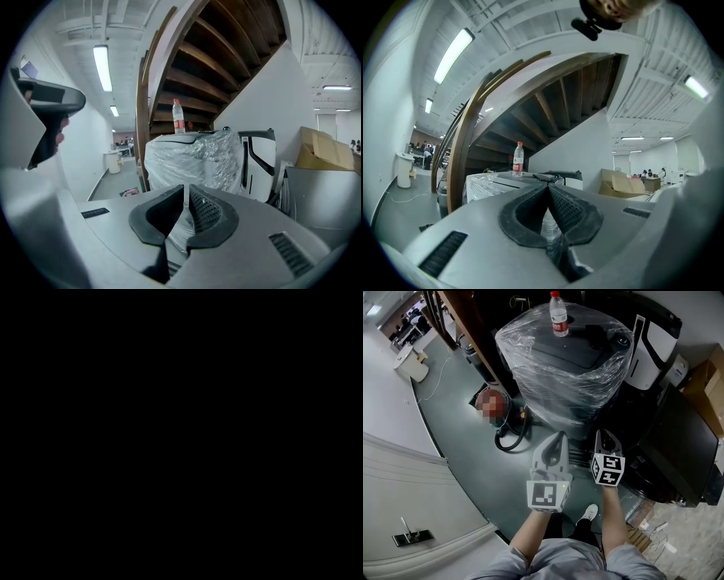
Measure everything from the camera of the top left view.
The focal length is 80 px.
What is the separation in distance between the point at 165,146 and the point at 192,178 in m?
0.186

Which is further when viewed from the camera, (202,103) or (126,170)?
(126,170)

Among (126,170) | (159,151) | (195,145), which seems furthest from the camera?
(126,170)

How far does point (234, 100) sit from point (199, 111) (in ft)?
2.061

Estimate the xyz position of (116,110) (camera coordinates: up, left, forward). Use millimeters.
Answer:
(1127, 2244, 2341)

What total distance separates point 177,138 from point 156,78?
733 mm

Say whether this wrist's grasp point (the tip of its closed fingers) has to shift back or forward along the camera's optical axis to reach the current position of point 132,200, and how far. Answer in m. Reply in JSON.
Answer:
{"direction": "back", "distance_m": 0.042}

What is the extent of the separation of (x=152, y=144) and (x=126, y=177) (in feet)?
7.974

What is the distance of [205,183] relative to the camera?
30.2 cm

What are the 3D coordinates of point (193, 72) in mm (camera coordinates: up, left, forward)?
(747, -107, 730)

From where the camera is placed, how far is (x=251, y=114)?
1032mm

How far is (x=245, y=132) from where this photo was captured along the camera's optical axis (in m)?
0.817

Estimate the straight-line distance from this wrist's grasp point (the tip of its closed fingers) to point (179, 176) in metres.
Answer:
0.253

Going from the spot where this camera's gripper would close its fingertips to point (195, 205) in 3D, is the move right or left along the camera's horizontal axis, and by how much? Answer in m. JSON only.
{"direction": "right", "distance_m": 0.020}

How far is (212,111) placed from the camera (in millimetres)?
1335

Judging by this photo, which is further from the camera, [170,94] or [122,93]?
[122,93]

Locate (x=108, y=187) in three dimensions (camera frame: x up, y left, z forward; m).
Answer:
(-1.059, 1.798, 1.555)

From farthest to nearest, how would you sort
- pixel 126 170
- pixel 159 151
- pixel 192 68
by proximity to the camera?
pixel 126 170 > pixel 192 68 > pixel 159 151

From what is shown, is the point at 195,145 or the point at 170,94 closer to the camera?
the point at 195,145

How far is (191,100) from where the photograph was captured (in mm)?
1063

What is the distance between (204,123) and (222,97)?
58.6 cm

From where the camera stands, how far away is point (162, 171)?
1.399 ft

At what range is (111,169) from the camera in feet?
7.877

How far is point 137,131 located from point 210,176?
0.975 metres

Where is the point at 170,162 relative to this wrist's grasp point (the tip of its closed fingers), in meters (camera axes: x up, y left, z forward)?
(-0.031, 0.048, 0.269)

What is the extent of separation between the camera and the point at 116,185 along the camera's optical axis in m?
1.683

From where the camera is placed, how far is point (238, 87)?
1.036m
